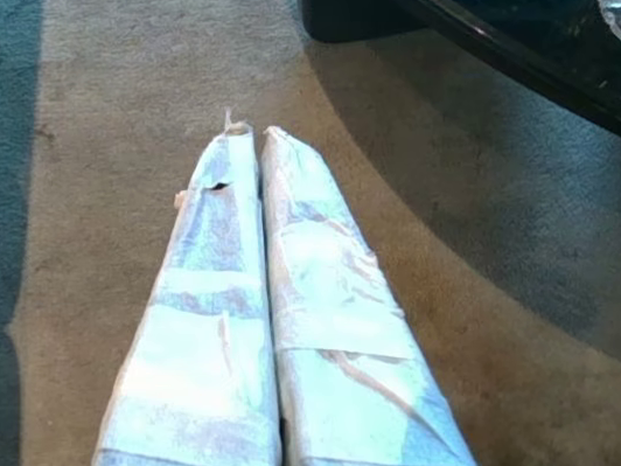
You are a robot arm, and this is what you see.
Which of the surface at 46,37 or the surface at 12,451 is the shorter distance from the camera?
The surface at 12,451.

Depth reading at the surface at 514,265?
Approximately 79.0 centimetres.

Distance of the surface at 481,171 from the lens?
Approximately 82.0 centimetres.

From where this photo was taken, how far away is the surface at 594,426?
Approximately 75.0 centimetres.

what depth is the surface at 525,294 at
Approximately 78.2 centimetres.

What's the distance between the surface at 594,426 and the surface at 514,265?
Approximately 16.1 centimetres.

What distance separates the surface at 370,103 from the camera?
Approximately 82.8 centimetres.

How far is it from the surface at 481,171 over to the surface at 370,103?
Approximately 13.4 centimetres.

